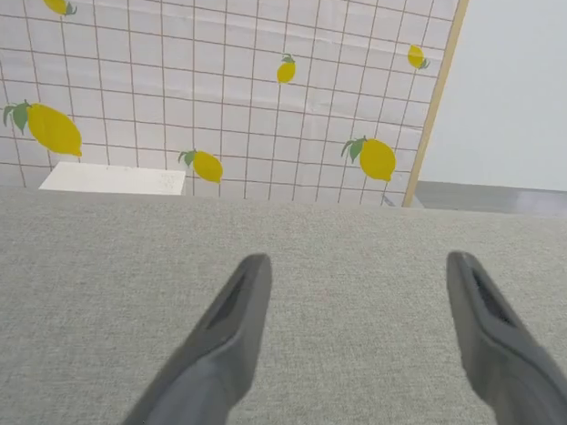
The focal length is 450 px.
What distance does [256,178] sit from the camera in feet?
2.958

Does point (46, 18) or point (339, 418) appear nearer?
point (339, 418)

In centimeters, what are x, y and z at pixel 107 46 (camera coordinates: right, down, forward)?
(-27.9, -26.6, 76.2)

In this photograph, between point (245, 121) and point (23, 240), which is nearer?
point (23, 240)

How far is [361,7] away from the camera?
75.3cm

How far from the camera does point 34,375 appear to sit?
0.680ft

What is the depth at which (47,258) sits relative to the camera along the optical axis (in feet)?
0.925

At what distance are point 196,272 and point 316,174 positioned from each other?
2.120ft

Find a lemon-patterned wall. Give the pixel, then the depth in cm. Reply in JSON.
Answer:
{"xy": [80, 61], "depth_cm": 77.1}

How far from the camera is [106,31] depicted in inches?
29.55

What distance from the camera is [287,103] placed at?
0.828m

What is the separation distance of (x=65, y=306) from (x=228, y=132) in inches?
24.96

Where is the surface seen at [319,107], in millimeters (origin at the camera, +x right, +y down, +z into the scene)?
(69, -196, 835)

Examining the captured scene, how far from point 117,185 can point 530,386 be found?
825 millimetres

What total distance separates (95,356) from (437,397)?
0.168 metres

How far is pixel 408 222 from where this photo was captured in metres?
0.378

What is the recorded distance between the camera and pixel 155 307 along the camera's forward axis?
25.1 cm
